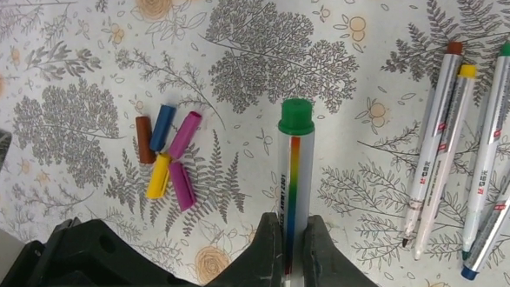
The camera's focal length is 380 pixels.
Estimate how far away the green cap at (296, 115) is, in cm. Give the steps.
Real size ~ 1.1 cm
Endpoints: (296, 98), (296, 135)
Size in the image = 135 - 98 = 37 px
Distance = focal length * real size / size in the image = 380 * 1.1 / 37 = 11.3 cm
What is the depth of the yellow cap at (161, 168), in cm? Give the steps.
Real size ~ 4.3 cm
Endpoints: (154, 198), (166, 153)
Size in the image = sqrt((166 - 154)**2 + (198 - 153)**2) = 47 px
Distance = focal length * real size / size in the image = 380 * 4.3 / 47 = 34.8 cm
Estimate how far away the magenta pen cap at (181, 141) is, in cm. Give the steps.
Real size ~ 4.4 cm
Endpoints: (173, 158), (196, 112)
Size in the image = sqrt((196 - 173)**2 + (158 - 112)**2) = 51 px
Distance = focal length * real size / size in the image = 380 * 4.4 / 51 = 32.8 cm
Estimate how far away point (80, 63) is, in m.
0.355
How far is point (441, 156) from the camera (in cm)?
23.7
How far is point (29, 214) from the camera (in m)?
0.415
